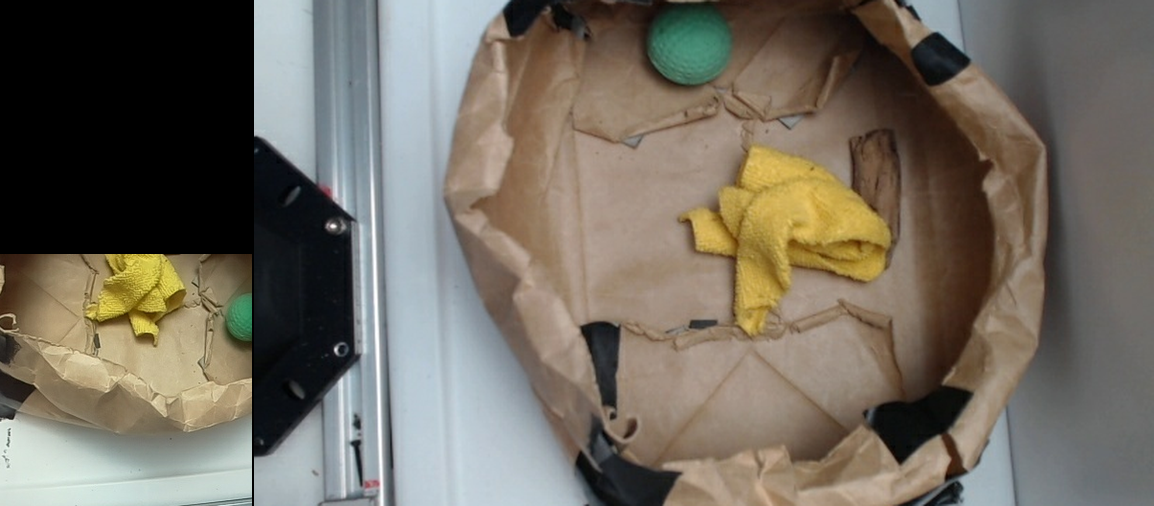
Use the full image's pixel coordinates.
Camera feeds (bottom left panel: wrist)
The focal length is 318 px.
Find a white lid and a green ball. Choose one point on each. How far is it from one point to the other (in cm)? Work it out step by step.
White lid: pixel (109, 471), depth ≈ 28.5 cm
Green ball: pixel (248, 318), depth ≈ 26.3 cm
Offset in the image plane ≈ 17.6 cm
Depth offset = 28.5 − 26.3 = 2.2 cm
Distance = √(offset in the image plane² + depth offset²) = √(17.6² + 2.2²) = 17.7 cm
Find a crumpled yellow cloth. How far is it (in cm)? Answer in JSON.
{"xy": [136, 281], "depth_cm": 24.8}
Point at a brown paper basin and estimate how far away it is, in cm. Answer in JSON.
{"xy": [109, 393], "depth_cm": 18.0}
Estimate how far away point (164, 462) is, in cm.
28.5
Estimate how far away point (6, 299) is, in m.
0.297
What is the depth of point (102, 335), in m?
0.293
